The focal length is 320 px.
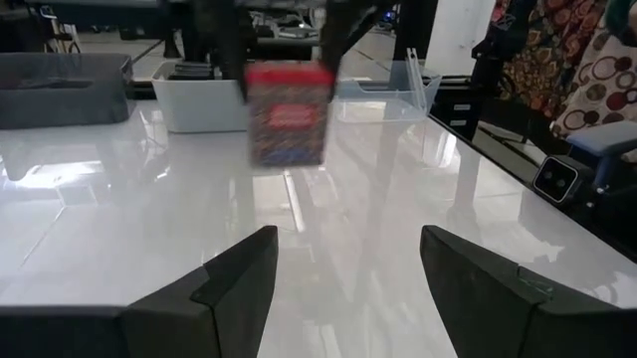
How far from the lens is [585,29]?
7.037 ft

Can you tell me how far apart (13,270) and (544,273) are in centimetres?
44.3

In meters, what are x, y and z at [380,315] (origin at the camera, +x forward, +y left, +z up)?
(0.239, -0.044, -0.099)

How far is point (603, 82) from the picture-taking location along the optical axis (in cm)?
192.8

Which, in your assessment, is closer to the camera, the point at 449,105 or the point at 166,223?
the point at 166,223

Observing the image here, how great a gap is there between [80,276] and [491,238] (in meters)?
0.368

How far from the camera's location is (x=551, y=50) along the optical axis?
238.3cm

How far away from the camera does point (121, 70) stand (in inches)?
19.16

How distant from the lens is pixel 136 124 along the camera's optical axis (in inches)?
19.95

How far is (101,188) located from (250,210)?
0.172 meters

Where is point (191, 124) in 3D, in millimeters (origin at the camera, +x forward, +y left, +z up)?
(481, 194, 86)

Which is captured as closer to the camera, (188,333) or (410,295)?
(188,333)

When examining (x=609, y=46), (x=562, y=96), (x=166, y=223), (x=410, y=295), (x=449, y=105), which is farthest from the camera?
(x=562, y=96)

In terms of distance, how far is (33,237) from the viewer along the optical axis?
283 mm

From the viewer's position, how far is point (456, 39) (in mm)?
4025

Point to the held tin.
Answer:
(289,113)

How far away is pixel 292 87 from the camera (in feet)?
0.794

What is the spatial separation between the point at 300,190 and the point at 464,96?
1.896 feet
